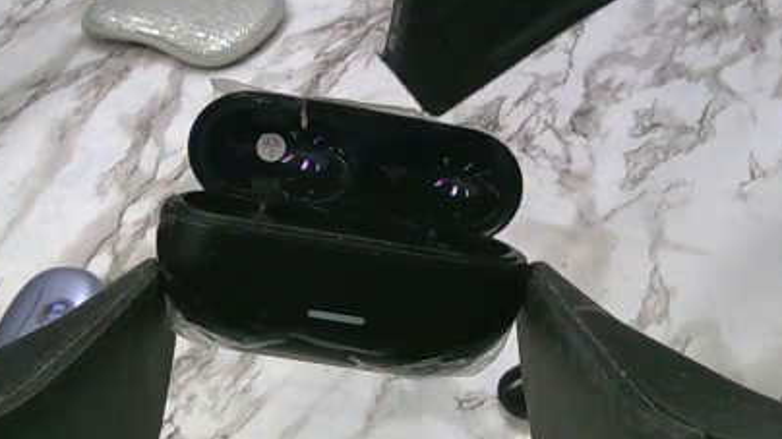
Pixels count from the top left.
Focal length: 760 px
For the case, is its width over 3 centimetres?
yes

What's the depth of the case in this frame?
The case sits about 12.8 centimetres away.

